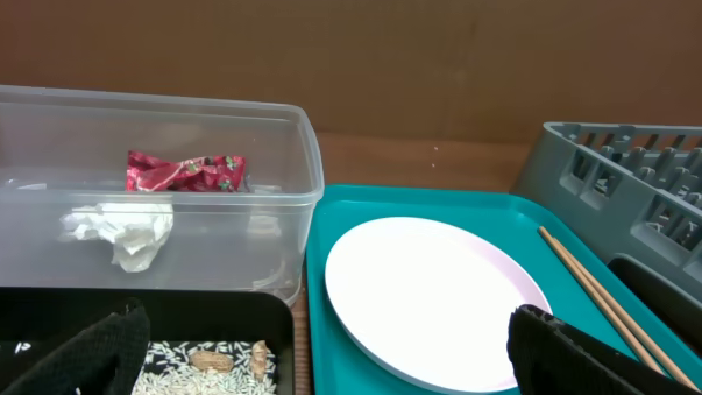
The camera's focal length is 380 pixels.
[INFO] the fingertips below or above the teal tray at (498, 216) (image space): Below.
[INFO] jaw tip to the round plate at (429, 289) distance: 25.8 cm.
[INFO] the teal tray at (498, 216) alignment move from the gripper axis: Right 20.7 cm, down 16.4 cm.
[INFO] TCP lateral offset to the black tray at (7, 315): Left 20.5 cm.
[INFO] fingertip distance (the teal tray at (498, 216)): 42.2 cm.
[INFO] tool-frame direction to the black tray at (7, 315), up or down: Down.
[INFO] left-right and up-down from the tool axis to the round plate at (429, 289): Right 8.7 cm, down 15.5 cm.
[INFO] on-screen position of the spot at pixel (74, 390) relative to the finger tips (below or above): Below.
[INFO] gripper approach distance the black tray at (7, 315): 10.7 cm.
